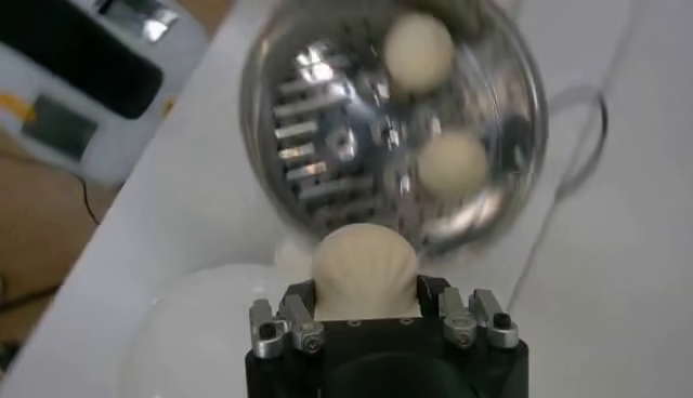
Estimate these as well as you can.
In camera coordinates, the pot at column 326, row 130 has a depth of 387 mm.
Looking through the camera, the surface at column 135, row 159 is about 950 mm away.
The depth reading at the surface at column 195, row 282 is 483 mm.
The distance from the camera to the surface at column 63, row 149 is 909 mm.
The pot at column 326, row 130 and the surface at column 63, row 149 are 885 mm apart.
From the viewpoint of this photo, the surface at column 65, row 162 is 911 mm away.
